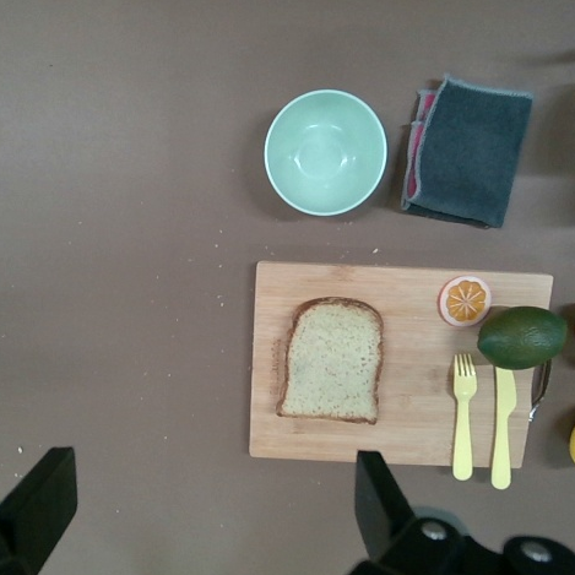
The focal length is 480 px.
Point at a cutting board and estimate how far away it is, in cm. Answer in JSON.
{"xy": [411, 433], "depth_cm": 55.8}
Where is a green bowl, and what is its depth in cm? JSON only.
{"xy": [326, 145], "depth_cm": 49.6}
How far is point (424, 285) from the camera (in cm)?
52.2
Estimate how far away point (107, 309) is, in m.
0.555
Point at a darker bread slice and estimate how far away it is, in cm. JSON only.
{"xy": [335, 348], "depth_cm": 53.8}
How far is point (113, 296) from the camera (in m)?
0.552
